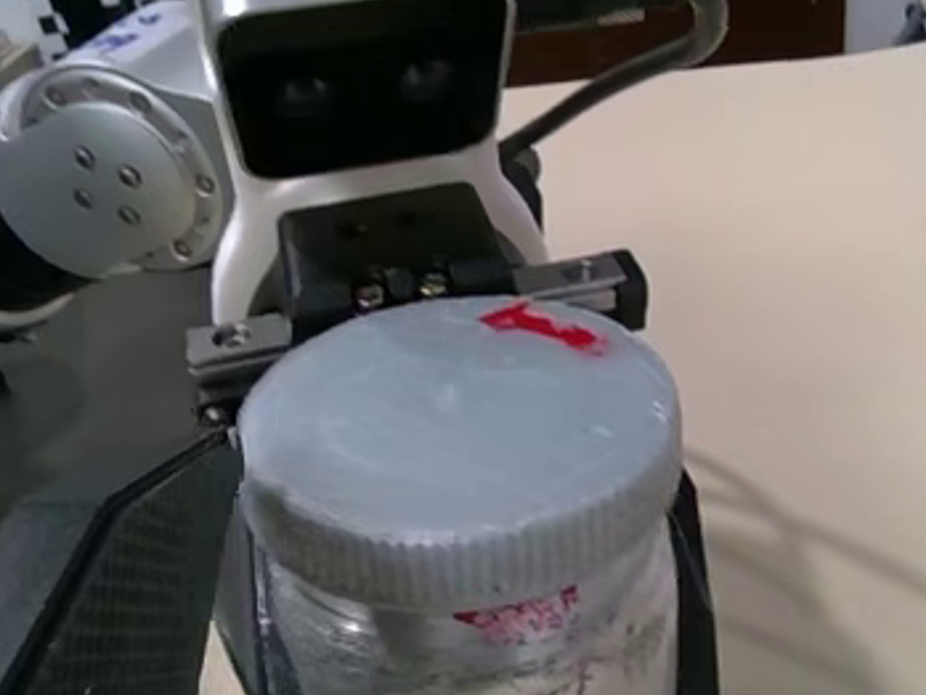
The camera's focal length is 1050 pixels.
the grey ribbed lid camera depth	10.2 cm
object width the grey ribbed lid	4.3 cm
